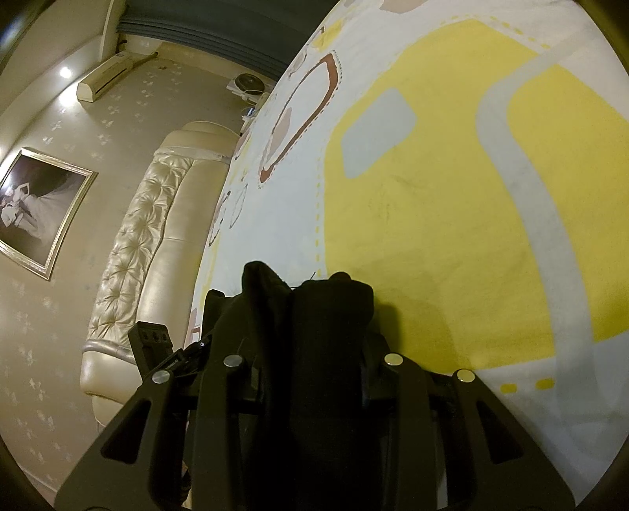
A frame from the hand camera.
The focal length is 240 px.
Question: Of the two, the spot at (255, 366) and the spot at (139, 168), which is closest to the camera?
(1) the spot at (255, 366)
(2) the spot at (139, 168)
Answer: 1

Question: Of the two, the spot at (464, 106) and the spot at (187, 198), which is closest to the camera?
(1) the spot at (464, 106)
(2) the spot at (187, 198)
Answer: 1

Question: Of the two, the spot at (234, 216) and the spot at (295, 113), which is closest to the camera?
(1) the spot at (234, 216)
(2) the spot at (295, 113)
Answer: 2

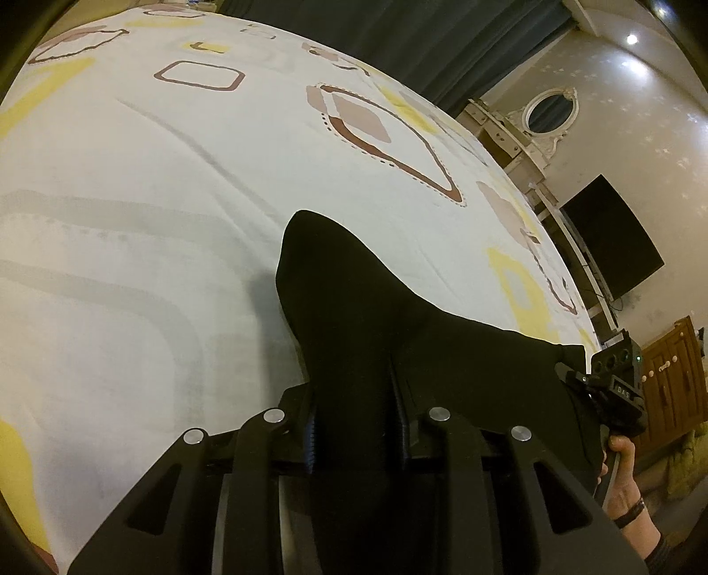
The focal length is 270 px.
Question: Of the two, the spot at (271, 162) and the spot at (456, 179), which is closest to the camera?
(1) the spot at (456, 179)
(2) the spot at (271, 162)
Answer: 2

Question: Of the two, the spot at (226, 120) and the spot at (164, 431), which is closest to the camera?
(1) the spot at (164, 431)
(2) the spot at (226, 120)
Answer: 1

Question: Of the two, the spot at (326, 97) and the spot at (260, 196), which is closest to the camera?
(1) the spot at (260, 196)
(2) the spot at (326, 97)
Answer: 1

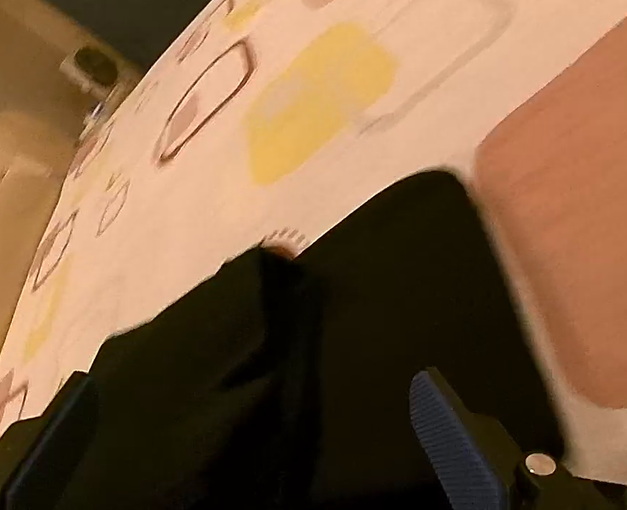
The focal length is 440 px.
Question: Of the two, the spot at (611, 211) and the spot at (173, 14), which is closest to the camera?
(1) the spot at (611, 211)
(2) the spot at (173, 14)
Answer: 1

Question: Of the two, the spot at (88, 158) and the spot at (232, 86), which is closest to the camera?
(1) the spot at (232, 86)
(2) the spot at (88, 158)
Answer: 1

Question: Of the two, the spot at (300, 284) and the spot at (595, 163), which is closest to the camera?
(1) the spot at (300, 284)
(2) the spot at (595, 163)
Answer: 2

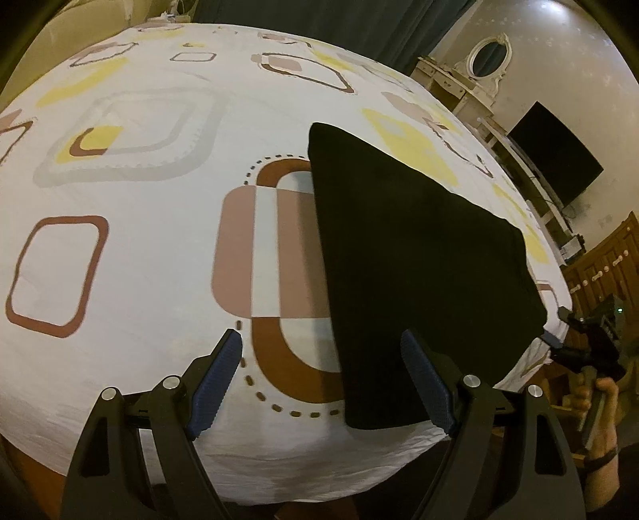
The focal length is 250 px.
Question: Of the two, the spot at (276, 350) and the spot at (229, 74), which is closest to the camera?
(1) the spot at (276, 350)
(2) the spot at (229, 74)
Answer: 1

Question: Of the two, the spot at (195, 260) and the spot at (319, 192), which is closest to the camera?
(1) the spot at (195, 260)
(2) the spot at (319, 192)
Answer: 1

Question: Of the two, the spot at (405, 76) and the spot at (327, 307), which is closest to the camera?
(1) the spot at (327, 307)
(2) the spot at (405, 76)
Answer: 1

